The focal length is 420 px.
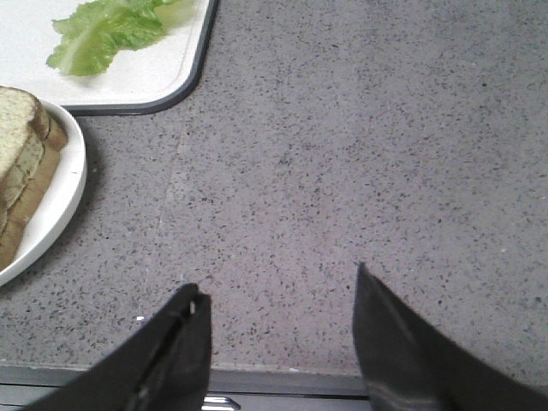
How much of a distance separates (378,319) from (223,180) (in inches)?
8.85

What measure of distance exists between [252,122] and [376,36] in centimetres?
14.1

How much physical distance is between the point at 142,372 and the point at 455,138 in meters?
0.286

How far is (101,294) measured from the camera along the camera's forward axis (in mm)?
268

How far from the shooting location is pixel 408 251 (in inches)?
10.24

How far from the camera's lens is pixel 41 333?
0.259 meters

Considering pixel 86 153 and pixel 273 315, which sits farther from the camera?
pixel 86 153

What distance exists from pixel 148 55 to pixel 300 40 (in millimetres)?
139

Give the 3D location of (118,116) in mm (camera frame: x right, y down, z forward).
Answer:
(-128, -67, 356)

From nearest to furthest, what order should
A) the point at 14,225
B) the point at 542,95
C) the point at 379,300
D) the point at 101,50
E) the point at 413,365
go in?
the point at 413,365 → the point at 379,300 → the point at 14,225 → the point at 542,95 → the point at 101,50

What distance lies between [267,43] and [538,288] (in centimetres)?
28.6

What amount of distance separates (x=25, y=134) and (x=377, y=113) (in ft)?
0.837

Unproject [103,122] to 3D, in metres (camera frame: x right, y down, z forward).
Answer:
(-0.140, -0.061, 0.354)

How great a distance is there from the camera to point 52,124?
0.325m

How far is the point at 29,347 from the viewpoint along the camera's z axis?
0.255 meters

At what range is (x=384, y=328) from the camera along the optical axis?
0.089 metres

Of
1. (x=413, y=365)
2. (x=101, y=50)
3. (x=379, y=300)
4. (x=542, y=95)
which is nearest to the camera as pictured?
(x=413, y=365)

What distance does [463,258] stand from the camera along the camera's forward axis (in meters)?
0.254

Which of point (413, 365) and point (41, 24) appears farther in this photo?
point (41, 24)

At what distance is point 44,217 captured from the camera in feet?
0.983

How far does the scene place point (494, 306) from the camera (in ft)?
0.777

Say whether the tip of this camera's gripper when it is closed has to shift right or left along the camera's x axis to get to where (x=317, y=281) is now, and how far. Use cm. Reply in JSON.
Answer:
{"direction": "right", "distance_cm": 2.5}

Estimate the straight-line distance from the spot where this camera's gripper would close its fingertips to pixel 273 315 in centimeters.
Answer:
13.7

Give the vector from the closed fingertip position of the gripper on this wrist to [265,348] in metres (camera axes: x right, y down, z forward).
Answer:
(-0.006, 0.054, 0.121)

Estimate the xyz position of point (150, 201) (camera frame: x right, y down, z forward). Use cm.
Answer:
(-8.7, 0.4, 30.3)

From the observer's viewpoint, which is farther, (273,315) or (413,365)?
(273,315)

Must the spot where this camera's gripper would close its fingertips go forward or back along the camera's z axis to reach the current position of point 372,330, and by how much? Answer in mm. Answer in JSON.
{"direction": "back", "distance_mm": 19}
